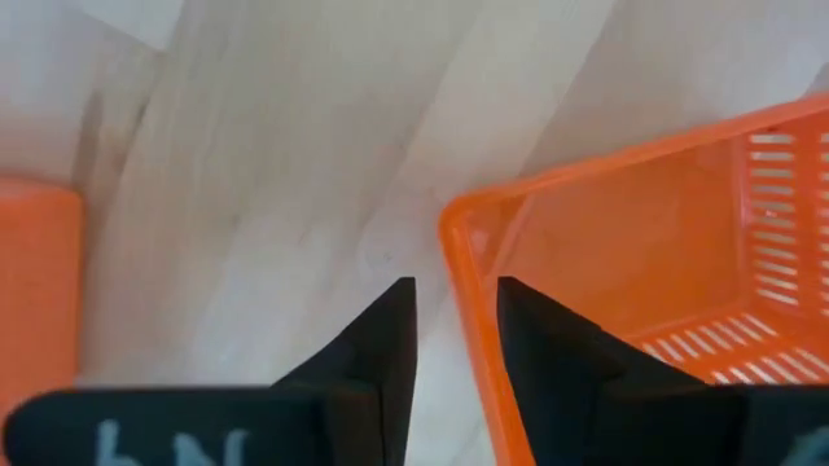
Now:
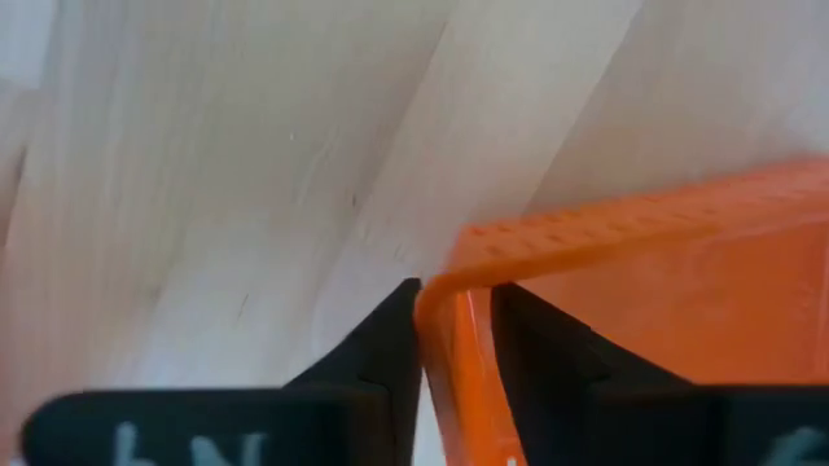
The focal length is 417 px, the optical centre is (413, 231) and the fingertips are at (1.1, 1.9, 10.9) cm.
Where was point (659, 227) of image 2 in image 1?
[624, 162]
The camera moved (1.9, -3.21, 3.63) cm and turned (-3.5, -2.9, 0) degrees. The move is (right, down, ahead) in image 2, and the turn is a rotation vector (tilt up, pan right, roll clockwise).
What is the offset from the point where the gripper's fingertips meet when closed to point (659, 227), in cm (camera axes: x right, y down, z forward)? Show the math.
Same point in image 1: (624, 162)
Lens distortion: small
Without the rotation = (624, 162) rotated by (3.5, 2.9, 0) degrees = (654, 133)
Parallax in y = 133 - 227 = -94 px
Pixels from centre = 133 - 231 = -98 px
Depth = (focal length · move down - pixels from centre · move ahead) / parallax = (417 · (-3.21) - (-98) · 3.63) / (-94) = (-1338.57 - (-355.74)) / (-94) = -982.83 / (-94) = 10.5 cm
Right of the camera = (x - centre x) · depth / focal length = (659 - 413) · 10.5 / 417 = 6.2 cm
Down from the camera = (y - centre y) · depth / focal length = (227 - 231) · 10.5 / 417 = -0.1 cm
Offset = (right, down, depth) - fingertips = (6.2, -0.1, 10.5) - (1.1, 1.9, 10.9) = (5.1, -2.0, -0.4) cm
Would the fingertips close on that exact spot? no
